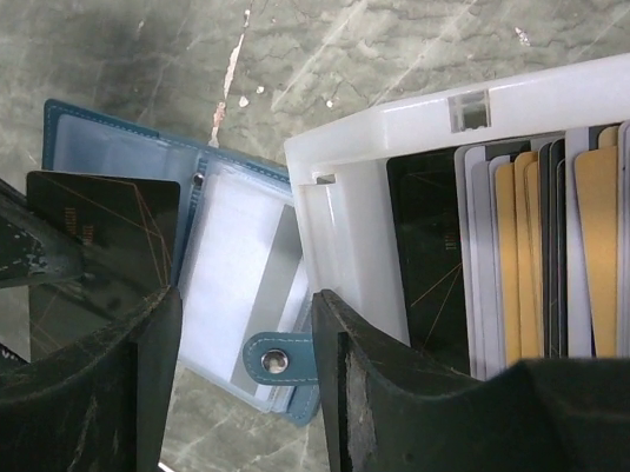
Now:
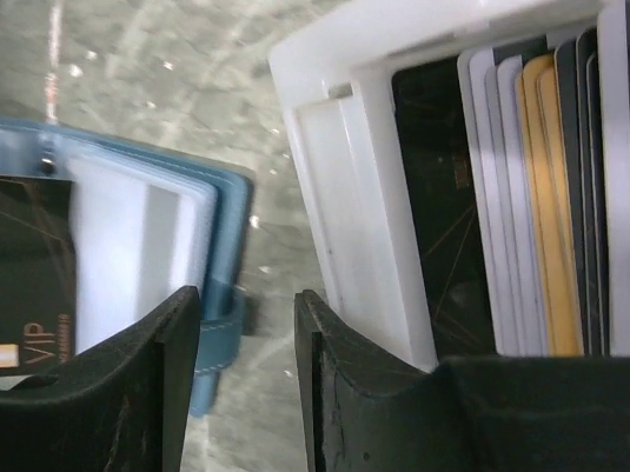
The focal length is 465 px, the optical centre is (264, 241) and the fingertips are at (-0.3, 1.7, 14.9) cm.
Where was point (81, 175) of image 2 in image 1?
[221, 191]
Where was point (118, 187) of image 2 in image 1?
[254, 205]
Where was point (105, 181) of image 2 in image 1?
[243, 198]
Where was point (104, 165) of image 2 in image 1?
[245, 184]
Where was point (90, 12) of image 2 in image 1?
[265, 54]
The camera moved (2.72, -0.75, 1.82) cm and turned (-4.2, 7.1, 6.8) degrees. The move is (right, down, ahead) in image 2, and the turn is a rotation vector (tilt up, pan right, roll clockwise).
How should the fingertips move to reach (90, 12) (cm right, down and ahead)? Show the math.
Match in image 1: (265, 54)
Lens distortion: small
Without the rotation = (265, 54) rotated by (4.2, -7.1, -6.8) degrees = (181, 16)
Parallax in x = 181 - 90 = 91 px
Pixels from centre = 181 - 264 = -83 px
Depth = (focal length × move right - pixels from centre × move ahead) / parallax = (465 × 2.72 - (-83) × 1.82) / 91 = (1264.8 - (-151.06)) / 91 = 1415.86 / 91 = 15.6 cm
Right of the camera = (x - centre x) × depth / focal length = (90 - 264) × 15.6 / 465 = -5.8 cm
Down from the camera = (y - centre y) × depth / focal length = (12 - 241) × 15.6 / 465 = -7.7 cm
Offset = (right, down, depth) - fingertips = (-5.8, -7.7, 15.6) - (-0.3, 1.7, 14.9) = (-5.5, -9.4, 0.7) cm
Would the fingertips close on that exact spot? no
